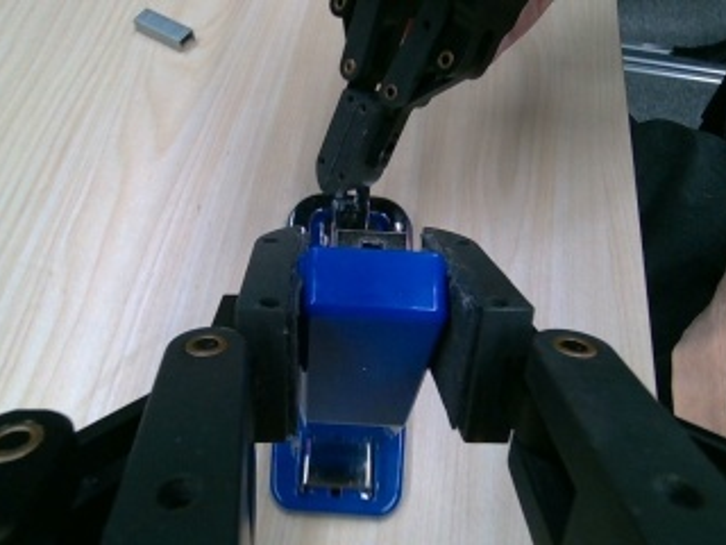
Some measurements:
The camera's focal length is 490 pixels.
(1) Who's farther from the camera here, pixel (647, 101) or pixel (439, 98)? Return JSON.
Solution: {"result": "pixel (647, 101)"}
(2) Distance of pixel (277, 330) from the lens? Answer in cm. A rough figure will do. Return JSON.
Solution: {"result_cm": 7}
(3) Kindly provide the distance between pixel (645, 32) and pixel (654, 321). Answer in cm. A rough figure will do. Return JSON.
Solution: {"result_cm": 121}
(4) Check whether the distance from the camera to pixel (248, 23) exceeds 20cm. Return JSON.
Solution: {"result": true}
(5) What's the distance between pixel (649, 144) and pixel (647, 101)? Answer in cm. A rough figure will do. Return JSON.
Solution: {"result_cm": 93}
